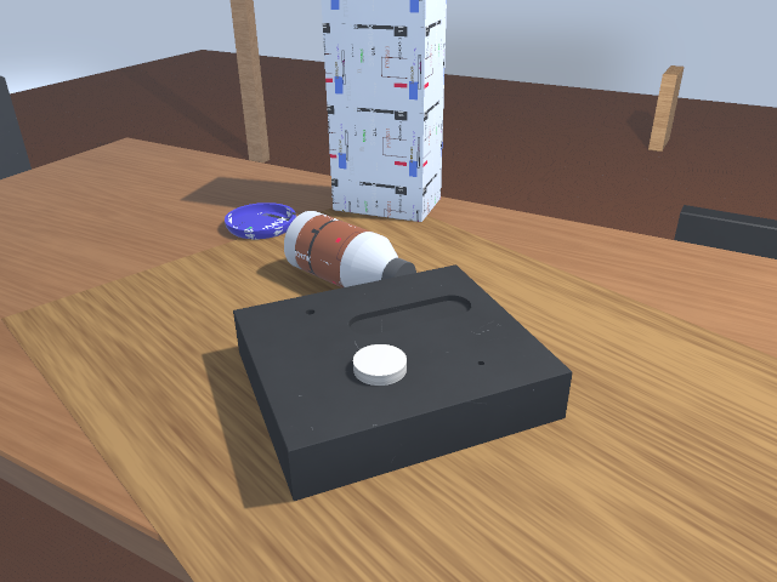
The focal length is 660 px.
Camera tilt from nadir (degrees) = 60
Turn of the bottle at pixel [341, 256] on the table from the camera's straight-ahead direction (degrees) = 48
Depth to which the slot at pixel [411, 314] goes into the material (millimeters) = 5
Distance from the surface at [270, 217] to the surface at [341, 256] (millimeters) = 202
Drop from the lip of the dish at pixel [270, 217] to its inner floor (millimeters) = 9
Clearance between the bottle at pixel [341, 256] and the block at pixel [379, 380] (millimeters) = 4
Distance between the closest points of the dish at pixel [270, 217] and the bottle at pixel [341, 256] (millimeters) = 70
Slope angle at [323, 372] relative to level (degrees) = 0
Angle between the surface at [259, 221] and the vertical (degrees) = 90
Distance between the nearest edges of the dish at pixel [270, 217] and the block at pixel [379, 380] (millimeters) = 192
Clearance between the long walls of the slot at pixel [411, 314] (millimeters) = 28
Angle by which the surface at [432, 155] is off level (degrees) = 90
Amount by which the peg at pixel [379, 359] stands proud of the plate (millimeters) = 8
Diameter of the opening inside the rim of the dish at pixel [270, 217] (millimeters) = 69
